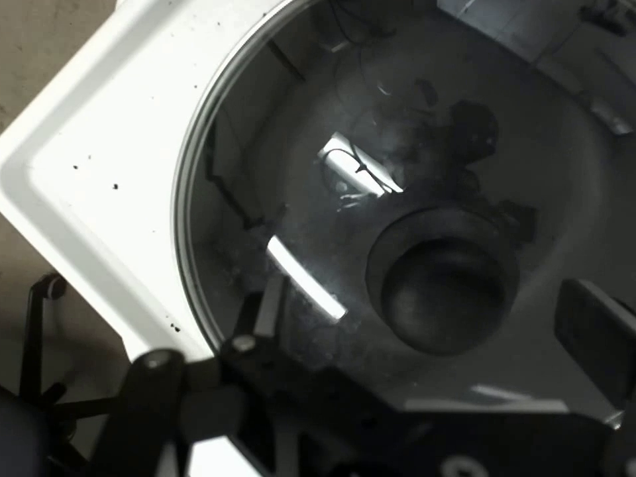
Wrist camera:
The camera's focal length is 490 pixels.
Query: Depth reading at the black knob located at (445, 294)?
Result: 165 millimetres
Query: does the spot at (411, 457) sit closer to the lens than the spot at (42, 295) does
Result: Yes
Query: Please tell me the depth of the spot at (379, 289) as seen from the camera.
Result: 175 millimetres
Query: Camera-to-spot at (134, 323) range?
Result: 384 millimetres
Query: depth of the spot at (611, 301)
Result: 138 millimetres
